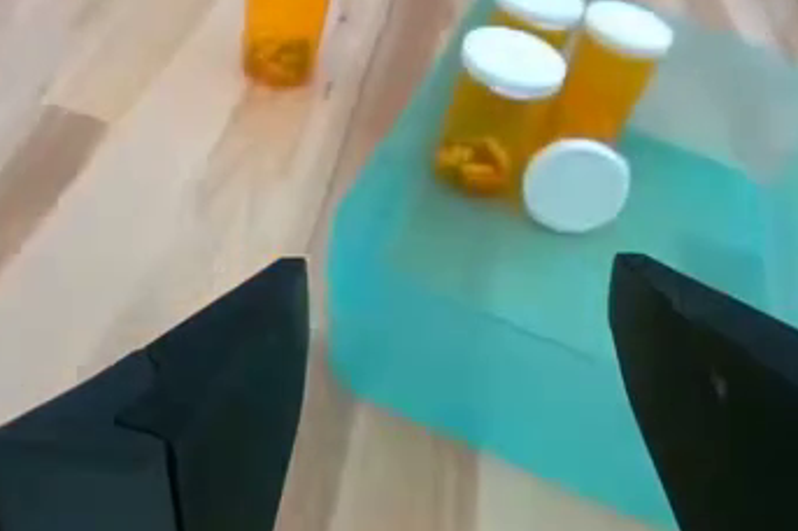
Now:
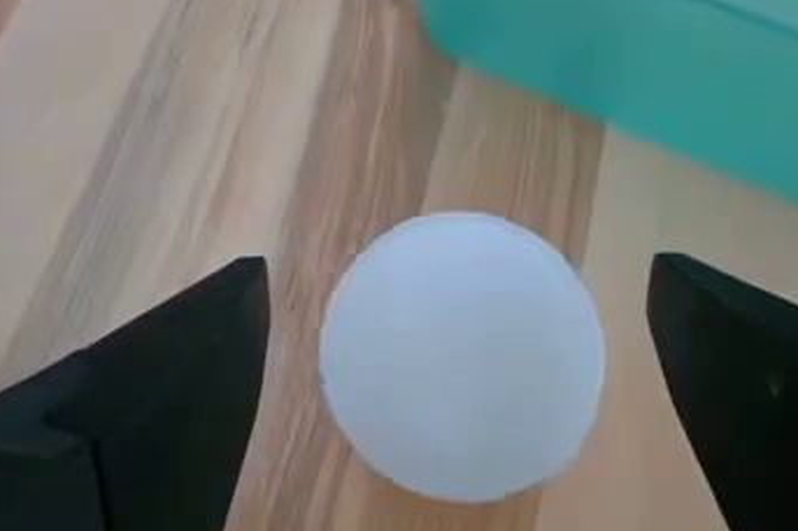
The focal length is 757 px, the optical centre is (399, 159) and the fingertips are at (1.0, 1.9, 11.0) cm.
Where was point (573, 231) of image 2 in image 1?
out of view
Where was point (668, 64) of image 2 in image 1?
[530, 393]
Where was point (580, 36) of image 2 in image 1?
[463, 371]
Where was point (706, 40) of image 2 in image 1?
[558, 373]
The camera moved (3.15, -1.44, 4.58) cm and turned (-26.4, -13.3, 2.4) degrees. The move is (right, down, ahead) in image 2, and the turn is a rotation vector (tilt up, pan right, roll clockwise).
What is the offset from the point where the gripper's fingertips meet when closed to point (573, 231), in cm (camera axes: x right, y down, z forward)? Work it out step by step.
In image 1: out of view, so can't triangulate
Depth by eye ≈ 20.0 cm
Right of the camera = (x - centre x) * depth / focal length = (573 - 399) * 20.0 / 757 = 4.6 cm
Down from the camera = (y - centre y) * depth / focal length = (231 - 159) * 20.0 / 757 = 1.9 cm
Offset = (right, down, depth) - fingertips = (4.6, 1.9, 20.0) - (1.0, 1.9, 11.0) = (3.6, 0.0, 9.0) cm
Would closing now pinch that exact spot? no
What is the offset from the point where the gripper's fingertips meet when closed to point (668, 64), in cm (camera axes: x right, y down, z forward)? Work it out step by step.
In image 1: (530, 393)
Lens distortion: small
Corrected for the turn = (530, 393) rotated by (26.4, 13.3, -2.4) degrees = (720, 28)
Disparity in x = 720 - 668 = 52 px
Pixels from centre = 720 - 399 = 321 px
Depth = (focal length * move right - pixels from centre * move ahead) / disparity = (757 * 3.15 - 321 * 4.58) / 52 = (2384.55 - 1470.18) / 52 = 914.37 / 52 = 17.6 cm
Right of the camera = (x - centre x) * depth / focal length = (668 - 399) * 17.6 / 757 = 6.3 cm
Down from the camera = (y - centre y) * depth / focal length = (64 - 159) * 17.6 / 757 = -2.2 cm
Offset = (right, down, depth) - fingertips = (6.3, -2.2, 17.6) - (1.0, 1.9, 11.0) = (5.3, -4.1, 6.6) cm
Would closing now pinch that exact spot? no
